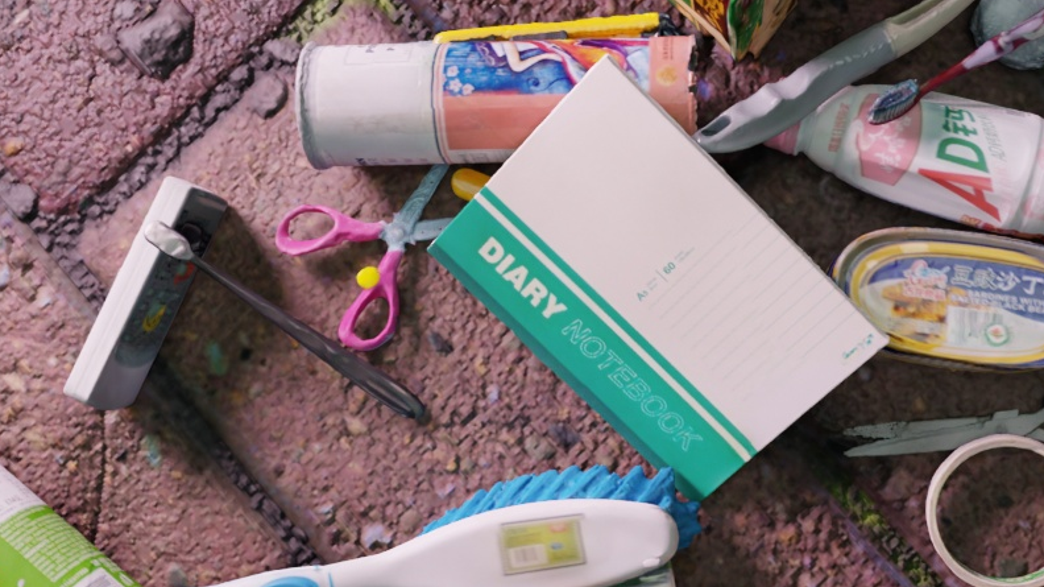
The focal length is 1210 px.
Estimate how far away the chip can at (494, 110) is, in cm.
67.1
